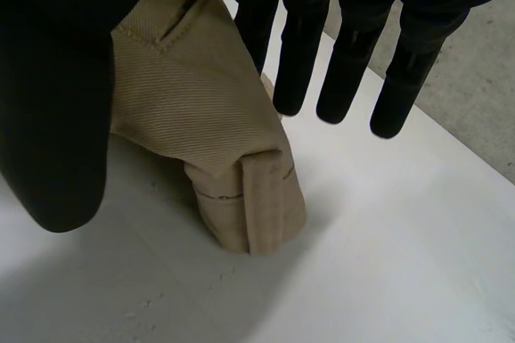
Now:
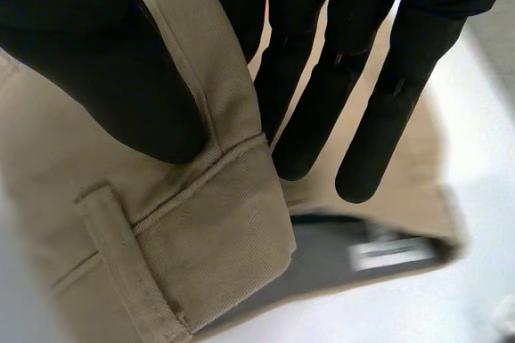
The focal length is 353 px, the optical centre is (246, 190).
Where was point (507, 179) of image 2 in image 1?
[462, 171]
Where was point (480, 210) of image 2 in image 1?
[460, 209]
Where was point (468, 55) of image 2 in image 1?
[371, 73]
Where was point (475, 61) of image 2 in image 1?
[380, 77]
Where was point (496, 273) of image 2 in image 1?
[513, 273]
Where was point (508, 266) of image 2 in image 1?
out of view
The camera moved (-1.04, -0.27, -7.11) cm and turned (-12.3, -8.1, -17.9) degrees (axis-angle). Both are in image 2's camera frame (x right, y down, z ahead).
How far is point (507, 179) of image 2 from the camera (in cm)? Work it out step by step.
Match in image 1: (462, 171)
Lens distortion: small
With the camera's turn undone = (462, 171) rotated by (12.3, 8.1, 17.9) degrees = (548, 173)
Disparity in x = 548 - 507 = 41 px
Pixels from centre = 548 - 246 = 302 px
Depth = (focal length × move right - pixels from centre × move ahead) / disparity = (353 × (-1.04) - 302 × (-7.11)) / 41 = (-367.12 - (-2147.22)) / 41 = 1780.1 / 41 = 43.4 cm
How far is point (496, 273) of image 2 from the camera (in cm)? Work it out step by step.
Match in image 1: (513, 273)
Lens distortion: small
With the camera's turn undone = (513, 273) rotated by (12.3, 8.1, 17.9) degrees = (551, 292)
Disparity in x = 551 - 496 = 55 px
Pixels from centre = 551 - 246 = 305 px
Depth = (focal length × move right - pixels from centre × move ahead) / disparity = (353 × (-1.04) - 305 × (-7.11)) / 55 = (-367.12 - (-2168.55)) / 55 = 1801.43 / 55 = 32.8 cm
